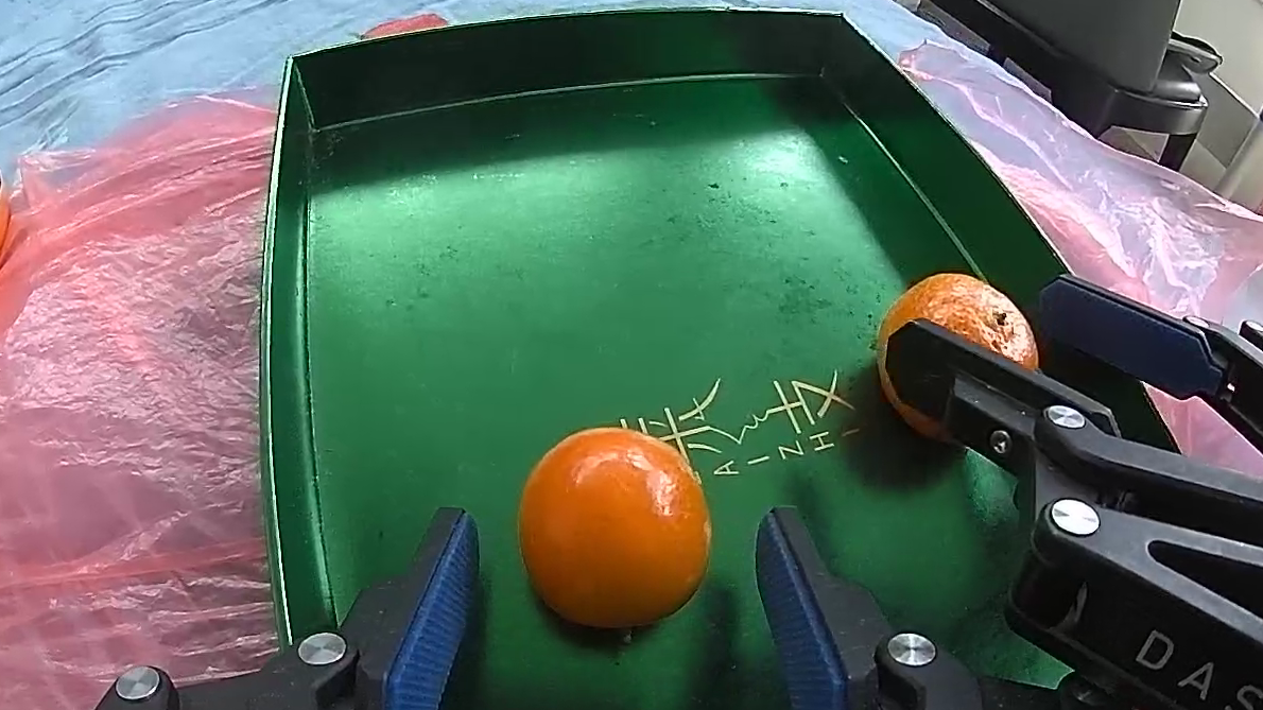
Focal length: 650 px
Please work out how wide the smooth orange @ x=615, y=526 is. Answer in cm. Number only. 3.6
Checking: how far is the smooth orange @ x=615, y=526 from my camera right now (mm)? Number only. 109
